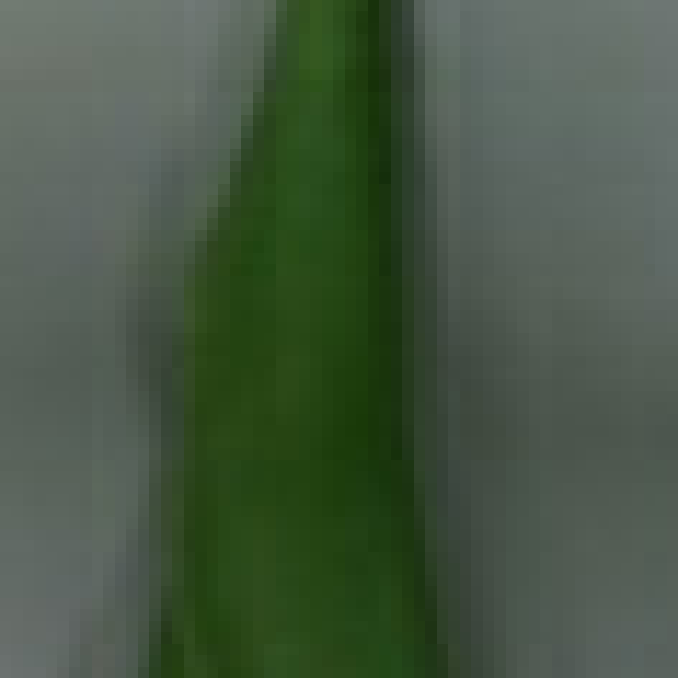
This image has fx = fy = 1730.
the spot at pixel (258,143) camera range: 13 cm.
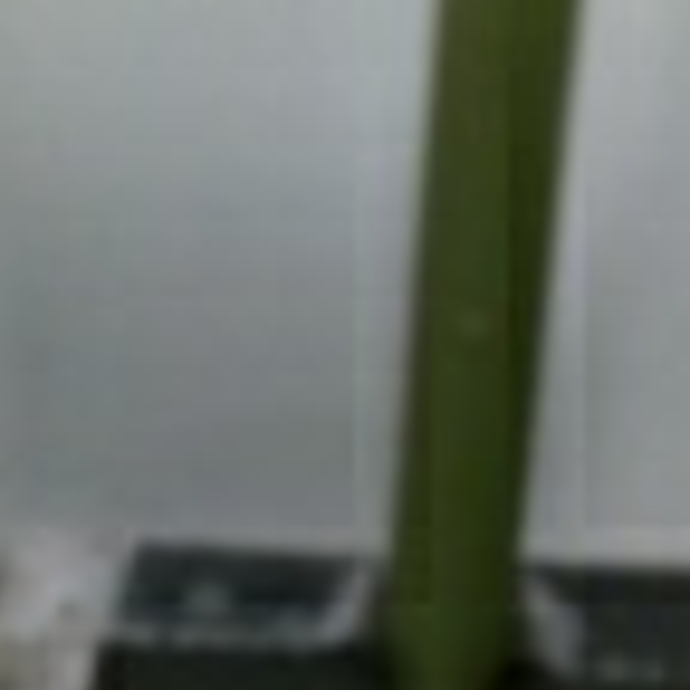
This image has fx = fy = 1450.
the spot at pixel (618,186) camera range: 22 cm.
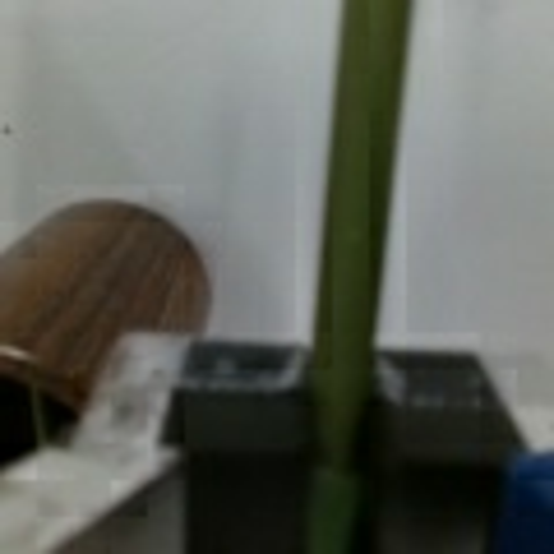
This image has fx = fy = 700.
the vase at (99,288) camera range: 21 cm.
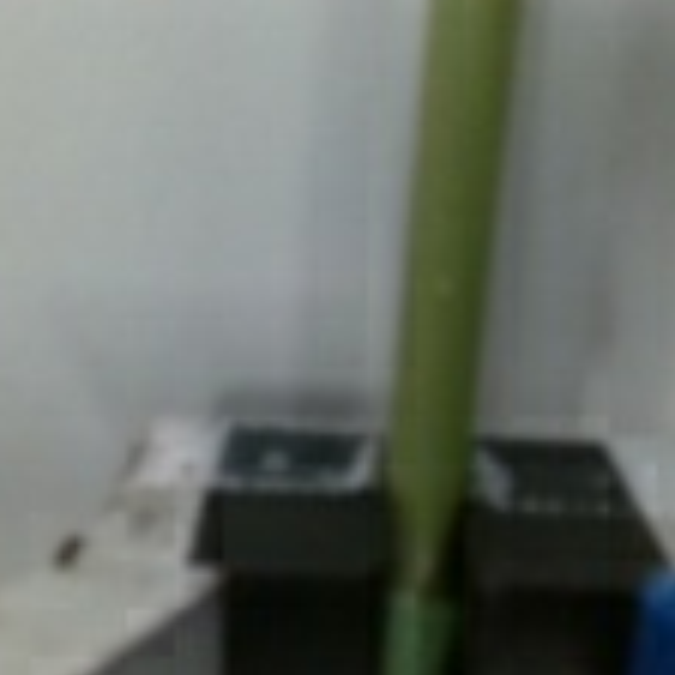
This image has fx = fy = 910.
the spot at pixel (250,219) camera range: 12 cm.
